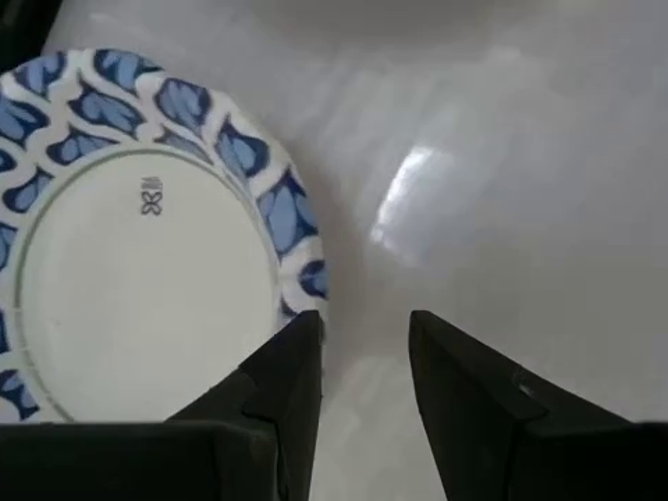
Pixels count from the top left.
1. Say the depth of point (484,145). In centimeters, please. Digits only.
17.2
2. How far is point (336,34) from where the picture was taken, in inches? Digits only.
7.3
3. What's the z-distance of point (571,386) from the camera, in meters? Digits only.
0.163
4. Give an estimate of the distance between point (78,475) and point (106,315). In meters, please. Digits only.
0.188
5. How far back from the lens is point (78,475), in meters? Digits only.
0.036
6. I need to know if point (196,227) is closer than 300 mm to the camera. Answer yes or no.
Yes
